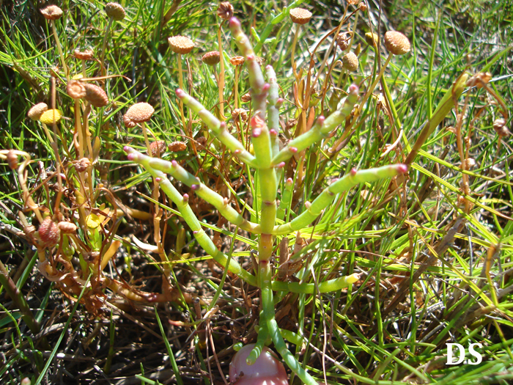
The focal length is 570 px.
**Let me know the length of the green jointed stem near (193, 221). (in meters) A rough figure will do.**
Looks like 0.06 m.

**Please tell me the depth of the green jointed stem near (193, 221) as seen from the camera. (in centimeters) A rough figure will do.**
About 18 cm from the camera.

